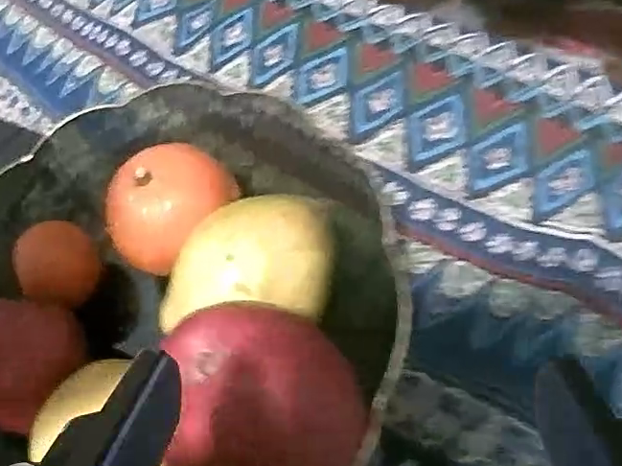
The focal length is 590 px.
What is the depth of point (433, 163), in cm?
28.9
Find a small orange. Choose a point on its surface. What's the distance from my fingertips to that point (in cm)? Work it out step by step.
Where the fingertips would meet: pixel (359, 374), depth ≈ 12.9 cm
Small orange: pixel (164, 190), depth ≈ 25.3 cm
Forward = object depth - fingertip depth = 25.3 - 12.9 = 12.4 cm
Right of the fingertips ≈ -8.5 cm
Down from the fingertips ≈ -4.6 cm
Distance = sqrt(forward^2 + right^2 + down^2) = sqrt(12.4^2 + (-8.5)^2 + (-4.6)^2) = 15.7 cm
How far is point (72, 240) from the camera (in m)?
0.267
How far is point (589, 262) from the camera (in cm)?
22.4
